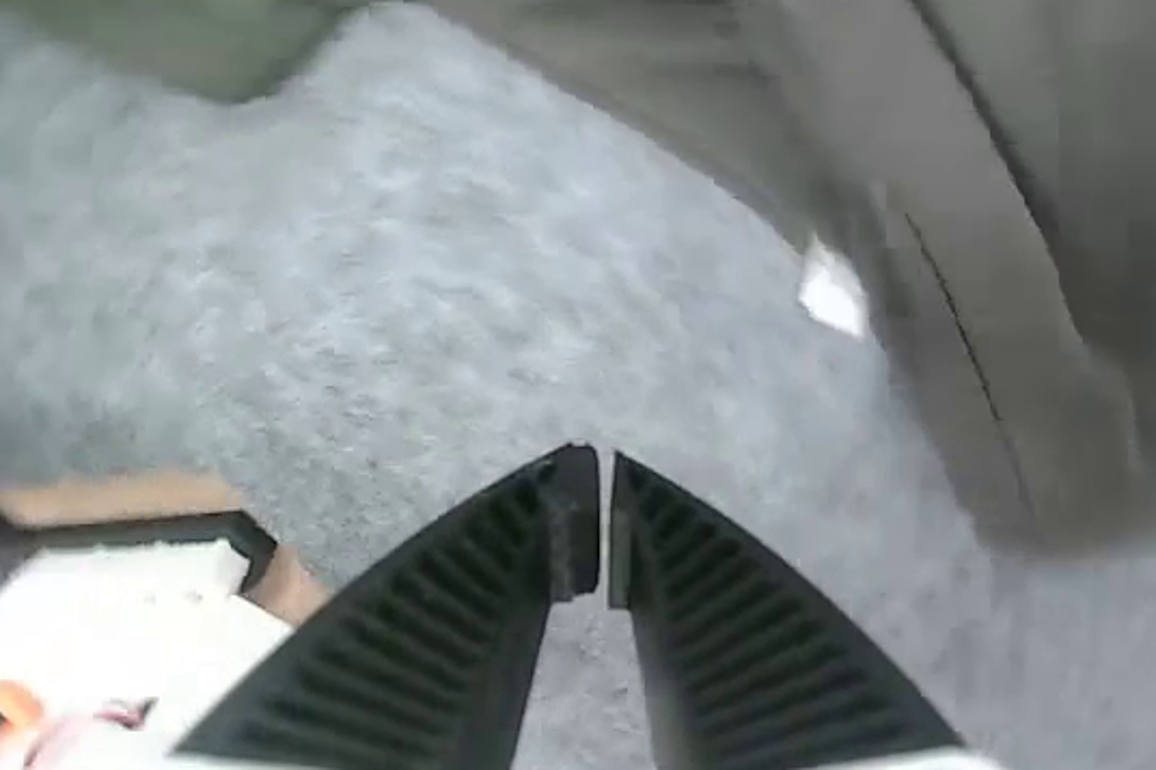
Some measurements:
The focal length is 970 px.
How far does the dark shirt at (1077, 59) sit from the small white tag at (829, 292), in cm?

Somewhere around 7.1cm.

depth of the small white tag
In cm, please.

It's roughly 22.4cm from the lens.

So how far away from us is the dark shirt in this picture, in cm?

Close to 20.3cm.

